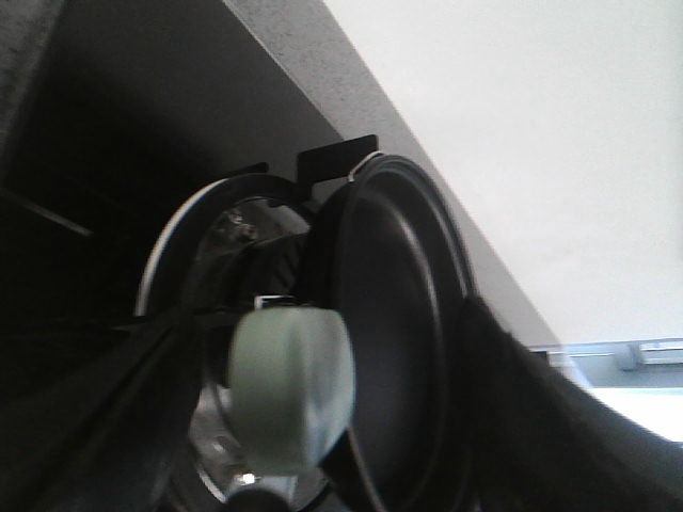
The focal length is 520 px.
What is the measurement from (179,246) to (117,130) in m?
0.05

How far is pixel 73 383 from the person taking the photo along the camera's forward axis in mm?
78

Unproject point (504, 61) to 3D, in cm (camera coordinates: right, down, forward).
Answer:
(13.5, -14.2, 43.9)

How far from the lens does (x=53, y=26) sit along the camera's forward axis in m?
0.20

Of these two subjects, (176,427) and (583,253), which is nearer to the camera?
(176,427)

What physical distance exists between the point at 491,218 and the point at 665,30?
0.33m

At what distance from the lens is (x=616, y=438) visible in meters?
0.07

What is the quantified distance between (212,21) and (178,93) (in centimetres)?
5.7

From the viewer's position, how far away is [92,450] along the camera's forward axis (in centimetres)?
7.1

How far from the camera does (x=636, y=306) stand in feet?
2.98

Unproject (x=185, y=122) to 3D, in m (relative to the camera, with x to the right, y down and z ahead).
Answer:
(-0.075, -0.052, 0.249)

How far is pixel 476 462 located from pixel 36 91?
0.606ft

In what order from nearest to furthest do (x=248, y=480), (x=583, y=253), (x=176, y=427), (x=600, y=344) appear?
(x=176, y=427) < (x=248, y=480) < (x=583, y=253) < (x=600, y=344)

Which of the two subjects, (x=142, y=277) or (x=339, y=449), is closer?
(x=339, y=449)

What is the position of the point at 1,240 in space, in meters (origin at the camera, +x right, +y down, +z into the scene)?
(-0.108, 0.003, 0.168)

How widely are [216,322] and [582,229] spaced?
0.63 meters

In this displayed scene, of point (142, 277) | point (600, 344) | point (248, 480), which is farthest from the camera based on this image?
point (600, 344)

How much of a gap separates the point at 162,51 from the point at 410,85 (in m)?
0.28

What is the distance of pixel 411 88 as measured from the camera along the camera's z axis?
48.3 centimetres

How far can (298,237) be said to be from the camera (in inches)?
10.10

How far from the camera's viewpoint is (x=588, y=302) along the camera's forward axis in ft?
3.03

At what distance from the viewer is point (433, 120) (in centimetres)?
52.2
